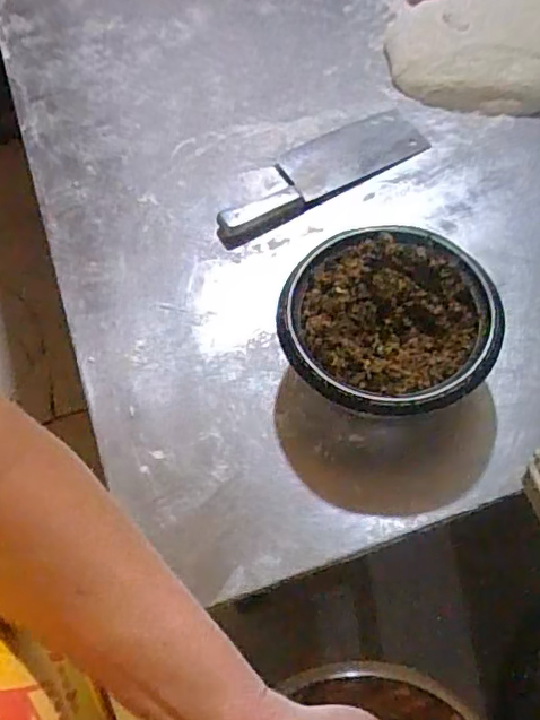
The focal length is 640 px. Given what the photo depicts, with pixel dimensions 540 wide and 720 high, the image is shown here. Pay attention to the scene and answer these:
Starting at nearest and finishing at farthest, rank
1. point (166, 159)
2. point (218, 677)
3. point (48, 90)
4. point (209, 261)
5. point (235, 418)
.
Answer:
1. point (218, 677)
2. point (235, 418)
3. point (209, 261)
4. point (166, 159)
5. point (48, 90)

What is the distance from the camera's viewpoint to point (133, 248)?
73.0cm

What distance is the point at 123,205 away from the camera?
0.750 meters

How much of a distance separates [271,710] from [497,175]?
0.625 meters

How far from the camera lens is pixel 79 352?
663 mm

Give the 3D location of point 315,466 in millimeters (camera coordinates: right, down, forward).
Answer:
(42, 99, 586)

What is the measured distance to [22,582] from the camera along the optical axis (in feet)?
1.087

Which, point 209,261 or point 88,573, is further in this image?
point 209,261

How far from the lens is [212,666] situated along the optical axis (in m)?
0.314

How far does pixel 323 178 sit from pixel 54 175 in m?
0.326

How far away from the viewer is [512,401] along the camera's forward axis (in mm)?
609

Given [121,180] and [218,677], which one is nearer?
[218,677]

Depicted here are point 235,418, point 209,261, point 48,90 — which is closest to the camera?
point 235,418

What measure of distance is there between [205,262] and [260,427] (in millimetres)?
211

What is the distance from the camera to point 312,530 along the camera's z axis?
556mm

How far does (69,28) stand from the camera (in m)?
0.895

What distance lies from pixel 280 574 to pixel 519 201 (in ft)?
1.584

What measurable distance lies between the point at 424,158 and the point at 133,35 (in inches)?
16.92

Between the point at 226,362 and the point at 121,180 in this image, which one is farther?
the point at 121,180

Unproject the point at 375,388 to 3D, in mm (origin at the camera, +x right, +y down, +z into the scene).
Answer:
(90, 25, 541)

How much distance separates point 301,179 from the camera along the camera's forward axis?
74.2 centimetres

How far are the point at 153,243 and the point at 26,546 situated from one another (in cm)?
46.4

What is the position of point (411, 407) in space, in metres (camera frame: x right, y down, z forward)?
(0.118, 0.040, 0.524)
